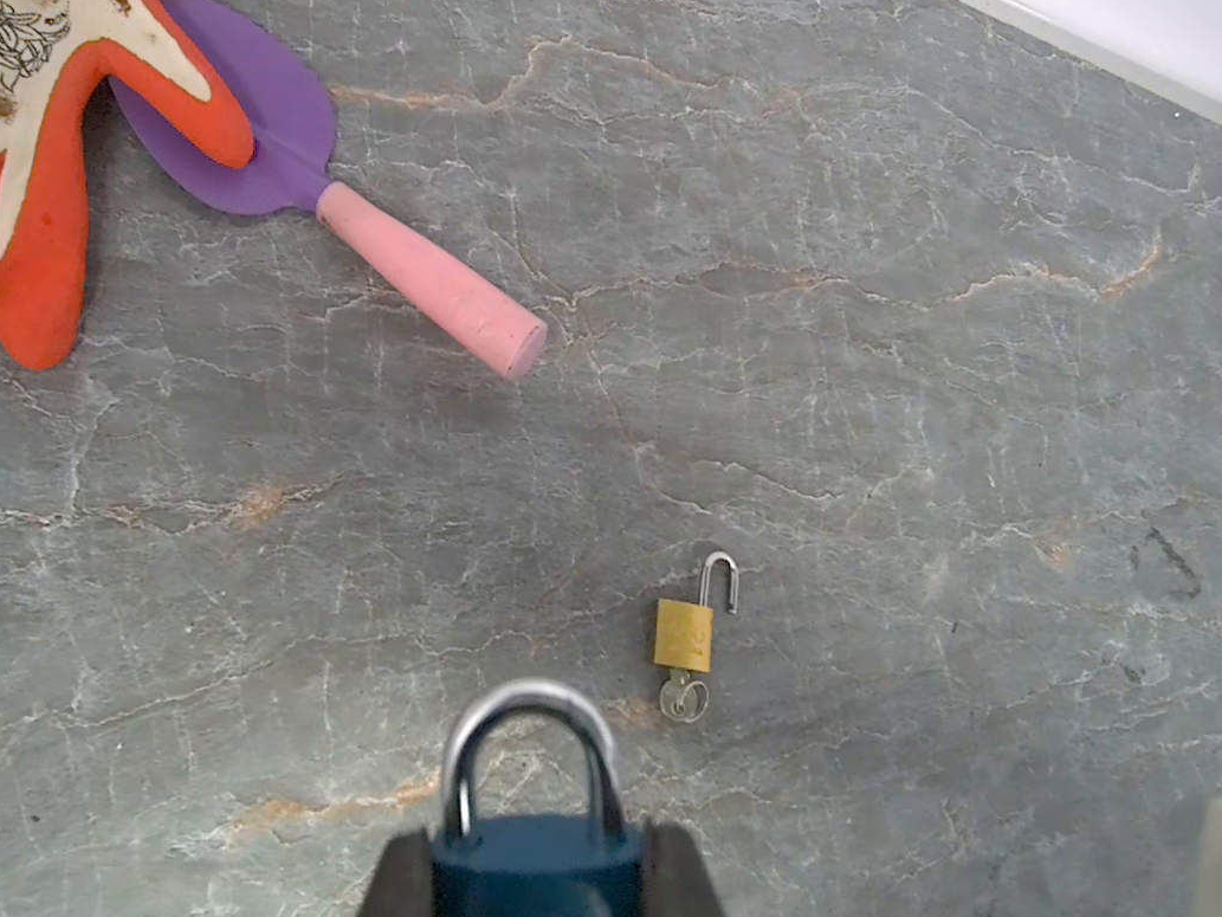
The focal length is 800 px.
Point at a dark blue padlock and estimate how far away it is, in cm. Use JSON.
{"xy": [532, 877], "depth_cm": 8.2}
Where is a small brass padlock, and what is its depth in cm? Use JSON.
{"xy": [683, 621], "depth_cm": 32.1}
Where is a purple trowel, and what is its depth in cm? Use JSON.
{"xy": [280, 94], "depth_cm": 32.7}
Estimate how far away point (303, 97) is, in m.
0.330
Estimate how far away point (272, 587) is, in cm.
28.9
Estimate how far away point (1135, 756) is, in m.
0.386
